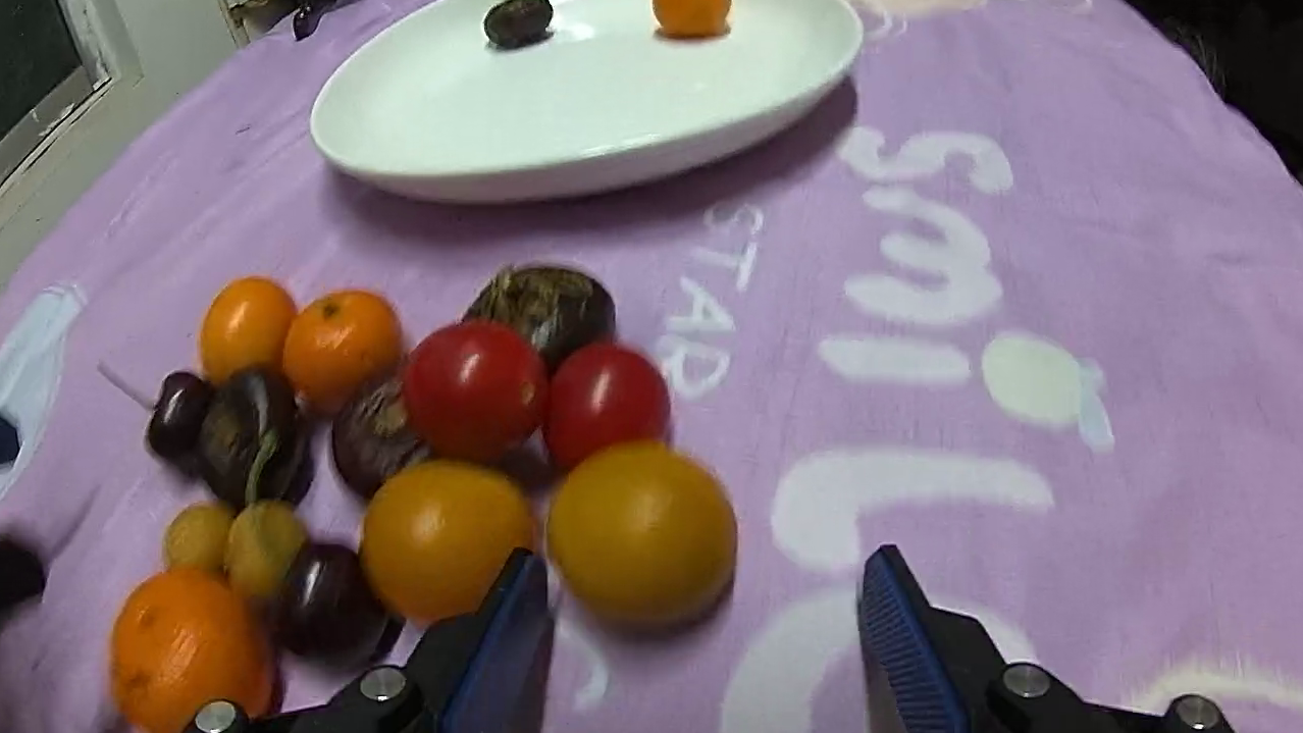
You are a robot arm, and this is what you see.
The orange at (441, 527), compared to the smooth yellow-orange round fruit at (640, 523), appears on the left side in the image.
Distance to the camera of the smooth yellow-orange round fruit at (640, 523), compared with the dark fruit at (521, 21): closer.
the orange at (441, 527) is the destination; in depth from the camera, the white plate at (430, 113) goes closer
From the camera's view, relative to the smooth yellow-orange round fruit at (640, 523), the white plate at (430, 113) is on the left.
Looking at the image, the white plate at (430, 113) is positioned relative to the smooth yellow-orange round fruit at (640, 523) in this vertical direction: up.
